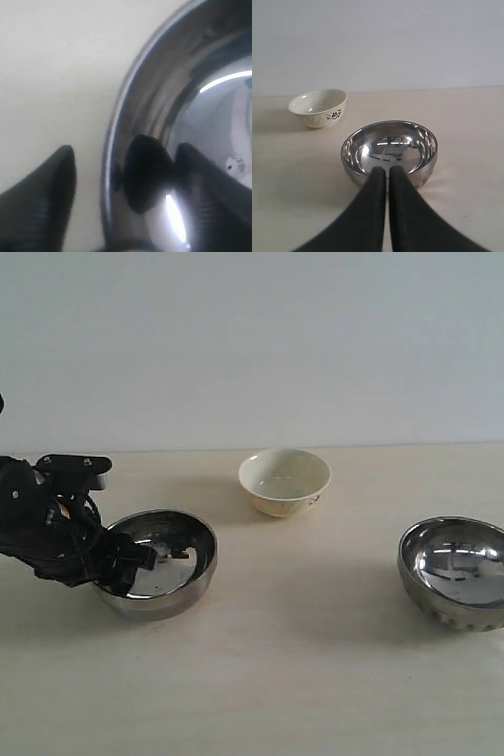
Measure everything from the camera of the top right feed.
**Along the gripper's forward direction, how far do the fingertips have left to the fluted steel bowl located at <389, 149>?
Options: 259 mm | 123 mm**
259 mm

